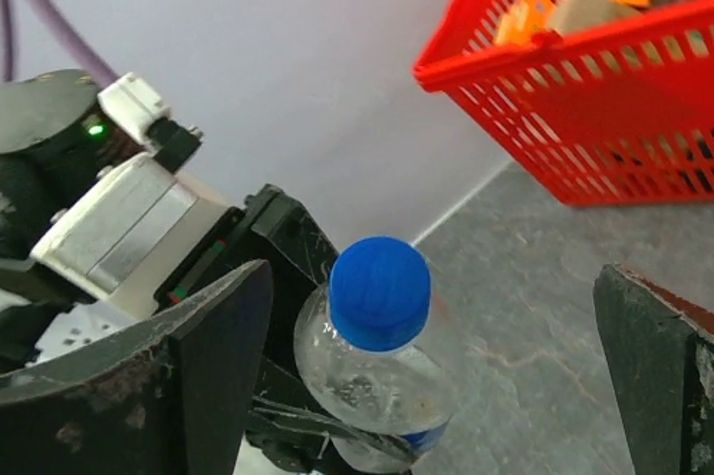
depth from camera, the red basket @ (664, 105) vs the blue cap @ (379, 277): farther
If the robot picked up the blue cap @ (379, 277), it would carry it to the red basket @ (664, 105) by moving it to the right in the frame.
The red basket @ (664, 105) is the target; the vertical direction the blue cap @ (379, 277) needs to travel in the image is up.
